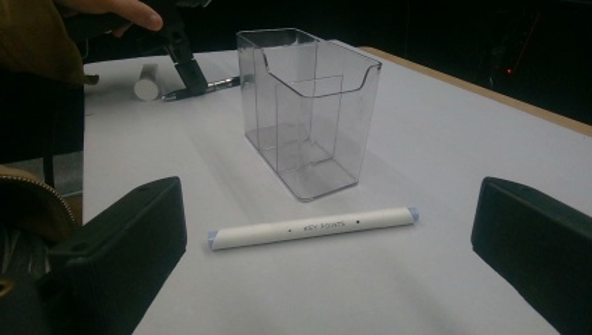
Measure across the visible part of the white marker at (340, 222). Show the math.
Real size ≈ 14.6 cm
Edge pixels: (208, 240), (417, 213)
Size in the image = √((417 − 208)² + (240 − 213)²) = 211 px
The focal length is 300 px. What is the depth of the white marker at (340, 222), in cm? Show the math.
Depth = focal length × real size / size in the image = 300 × 14.6 / 211 = 20.8 cm
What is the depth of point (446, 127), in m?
0.354
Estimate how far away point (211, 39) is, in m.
0.979
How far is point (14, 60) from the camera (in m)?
0.318
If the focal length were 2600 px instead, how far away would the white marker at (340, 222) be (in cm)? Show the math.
Depth = focal length × real size / size in the image = 2600 × 14.6 / 211 = 179.9 cm
